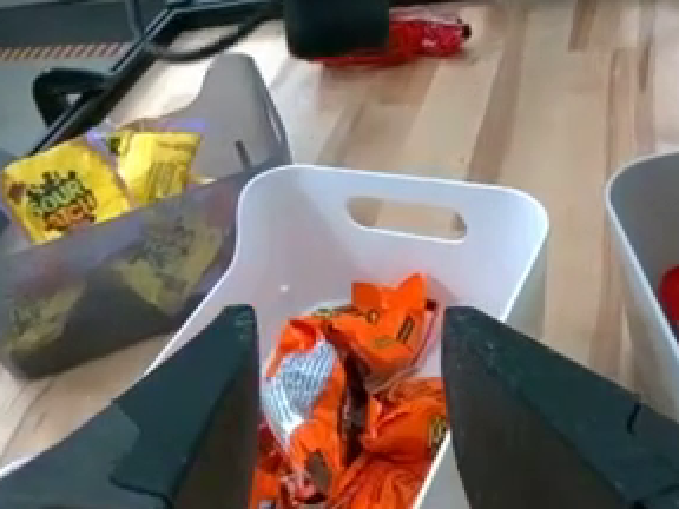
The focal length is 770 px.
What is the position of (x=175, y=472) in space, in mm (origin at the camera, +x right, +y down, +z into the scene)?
(-13, 18, 62)

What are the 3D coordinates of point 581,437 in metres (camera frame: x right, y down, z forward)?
(0.021, 0.016, 0.071)

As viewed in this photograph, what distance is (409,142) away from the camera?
1.579ft

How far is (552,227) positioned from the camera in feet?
1.30

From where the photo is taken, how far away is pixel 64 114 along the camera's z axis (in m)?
0.59

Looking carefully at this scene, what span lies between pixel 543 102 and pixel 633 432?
0.43 meters

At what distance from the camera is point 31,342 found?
1.259 ft

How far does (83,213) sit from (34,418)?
0.11 metres

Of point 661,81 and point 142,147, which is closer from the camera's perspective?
point 142,147

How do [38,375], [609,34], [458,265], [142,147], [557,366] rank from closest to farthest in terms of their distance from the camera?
[557,366] → [458,265] → [38,375] → [142,147] → [609,34]

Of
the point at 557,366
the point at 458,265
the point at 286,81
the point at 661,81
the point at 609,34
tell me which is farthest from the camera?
the point at 286,81

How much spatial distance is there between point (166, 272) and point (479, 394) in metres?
0.30

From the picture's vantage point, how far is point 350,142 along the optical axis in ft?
1.63

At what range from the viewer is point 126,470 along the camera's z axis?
62 mm

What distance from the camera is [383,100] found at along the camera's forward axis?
0.53 m

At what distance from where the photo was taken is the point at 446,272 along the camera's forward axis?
339 millimetres

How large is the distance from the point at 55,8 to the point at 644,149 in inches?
145.28

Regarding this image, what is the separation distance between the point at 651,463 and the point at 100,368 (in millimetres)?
365

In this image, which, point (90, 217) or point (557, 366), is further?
point (90, 217)

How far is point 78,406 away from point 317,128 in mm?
244

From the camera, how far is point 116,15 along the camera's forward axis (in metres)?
3.30

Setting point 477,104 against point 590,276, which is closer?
point 590,276

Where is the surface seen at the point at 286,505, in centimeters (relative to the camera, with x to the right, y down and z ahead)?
(-1.9, 8.8, 27.5)
